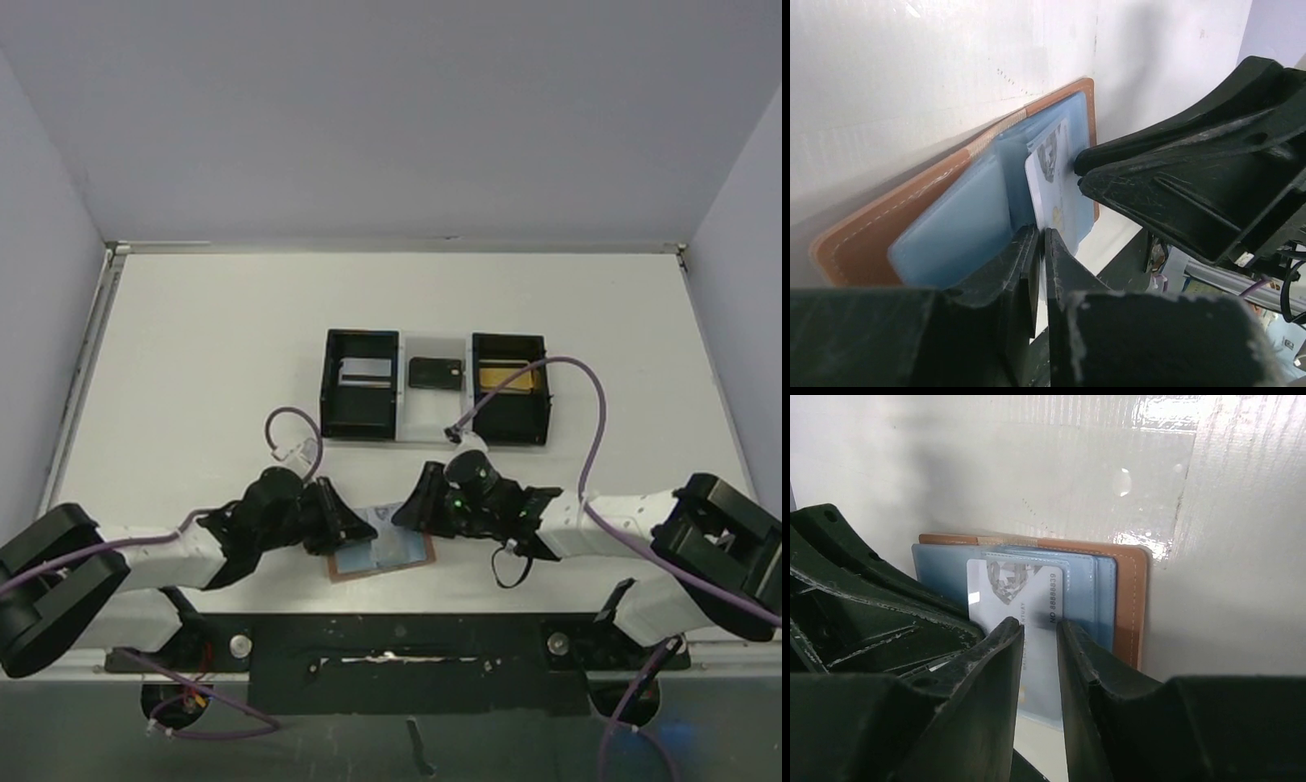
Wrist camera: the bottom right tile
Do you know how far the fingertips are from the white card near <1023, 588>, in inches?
1.0 inches

